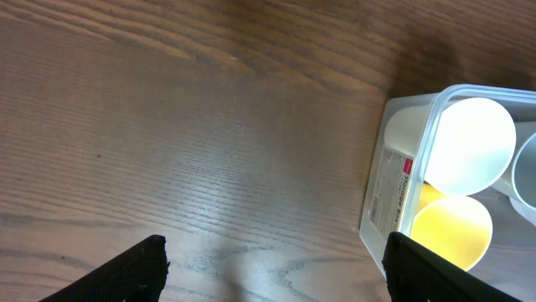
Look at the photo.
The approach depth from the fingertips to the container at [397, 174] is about 13.2 cm.
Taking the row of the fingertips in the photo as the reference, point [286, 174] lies above it.
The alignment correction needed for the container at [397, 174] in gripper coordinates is 11.1 cm to the right and 4.9 cm down.
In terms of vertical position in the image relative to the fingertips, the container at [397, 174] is further up.
